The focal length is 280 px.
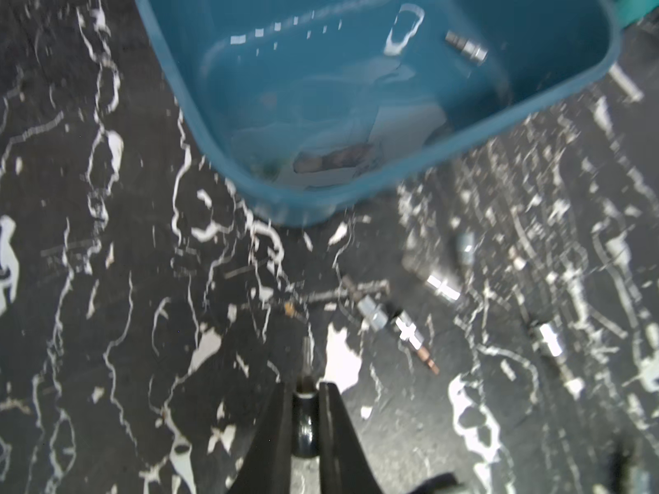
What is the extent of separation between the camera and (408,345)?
0.548 ft

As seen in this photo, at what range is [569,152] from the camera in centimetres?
22.4

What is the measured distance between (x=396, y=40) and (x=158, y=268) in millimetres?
231

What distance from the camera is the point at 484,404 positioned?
0.550 feet

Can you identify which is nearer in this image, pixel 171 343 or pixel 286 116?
pixel 171 343

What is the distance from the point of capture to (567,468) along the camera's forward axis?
0.552ft

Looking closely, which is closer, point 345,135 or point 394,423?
point 394,423

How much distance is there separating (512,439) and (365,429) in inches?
3.36

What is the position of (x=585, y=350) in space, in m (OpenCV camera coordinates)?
(0.159, 0.060, 0.187)

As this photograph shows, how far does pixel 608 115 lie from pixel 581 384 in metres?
0.202

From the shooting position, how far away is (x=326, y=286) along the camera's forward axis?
6.55 inches

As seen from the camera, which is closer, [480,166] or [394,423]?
[394,423]

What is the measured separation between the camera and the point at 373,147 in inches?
7.56

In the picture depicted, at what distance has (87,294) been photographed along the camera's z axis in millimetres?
141

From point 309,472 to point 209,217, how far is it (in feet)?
0.462

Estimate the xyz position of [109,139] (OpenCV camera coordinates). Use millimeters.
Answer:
(-139, -64, 162)

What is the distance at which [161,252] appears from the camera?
15.3 cm
